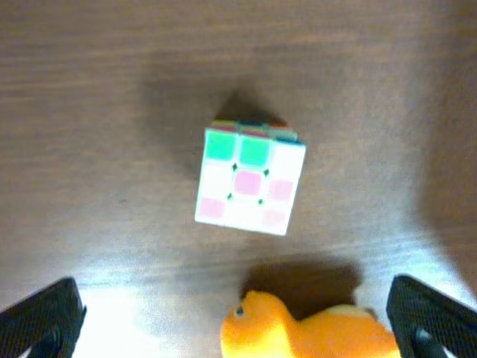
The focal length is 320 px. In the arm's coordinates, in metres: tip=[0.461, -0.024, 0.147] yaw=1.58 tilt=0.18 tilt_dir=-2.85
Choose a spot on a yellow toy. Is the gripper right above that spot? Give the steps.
Yellow toy: at (340, 332)
Where the gripper would land: (246, 191)
Offset right in the image ≈ 0.071 m
Offset up in the image ≈ -0.114 m
Image right, in the arm's axes = (cos(yaw), sin(yaw)) = (cos(1.58), sin(1.58)) = (-0.009, 1.000)
Image up, in the arm's axes = (-sin(yaw), cos(yaw)) = (-1.000, -0.009)
Move = offset right · image right + offset up · image up = 0.071 · (-0.009, 1.000) + (-0.114) · (-1.000, -0.009) = (0.113, 0.072) m
Goal = tip + move = (0.461, -0.024) + (0.113, 0.072) = (0.574, 0.048) m
Distance to move = √(0.113² + 0.072²) = 0.134 m
Lined up (within 0.02 m)? 0.134 ≥ 0.02, so no
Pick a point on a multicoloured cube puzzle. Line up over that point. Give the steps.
Multicoloured cube puzzle: at (253, 149)
Where the gripper would land: (246, 191)
Offset right in the image ≈ 0.004 m
Offset up in the image ≈ 0.025 m
Image right, in the arm's axes = (cos(yaw), sin(yaw)) = (cos(1.58), sin(1.58)) = (-0.009, 1.000)
Image up, in the arm's axes = (-sin(yaw), cos(yaw)) = (-1.000, -0.009)
Move = offset right · image right + offset up · image up = 0.004 · (-0.009, 1.000) + 0.025 · (-1.000, -0.009) = (-0.025, 0.004) m
Goal = tip + move = (0.461, -0.024) + (-0.025, 0.004) = (0.436, -0.020) m
Distance to move = √((-0.025)² + 0.004²) = 0.025 m
Lined up to begin with (within 0.02 m)? 0.025 ≥ 0.02, so no
